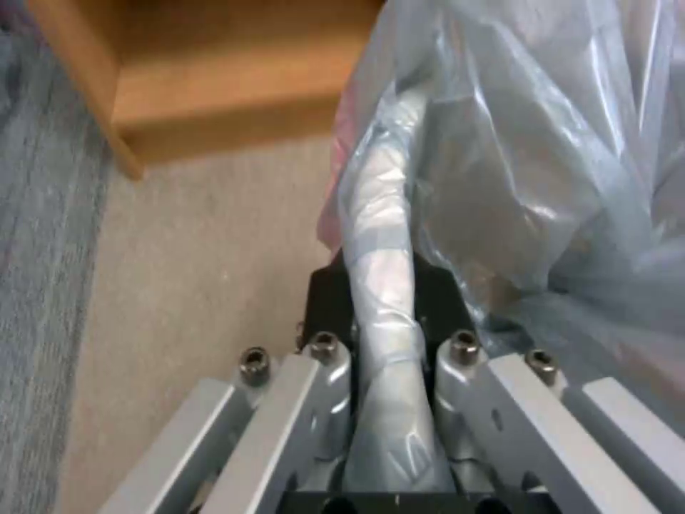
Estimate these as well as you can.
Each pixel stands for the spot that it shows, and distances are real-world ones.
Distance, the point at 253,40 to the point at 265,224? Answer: approximately 0.180 m
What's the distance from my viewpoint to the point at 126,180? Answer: approximately 0.440 m
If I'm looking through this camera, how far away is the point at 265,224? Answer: approximately 0.416 m
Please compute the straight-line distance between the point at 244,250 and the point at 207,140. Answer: approximately 0.119 m
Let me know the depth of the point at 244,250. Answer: approximately 0.402 m
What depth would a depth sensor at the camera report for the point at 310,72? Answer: approximately 0.421 m
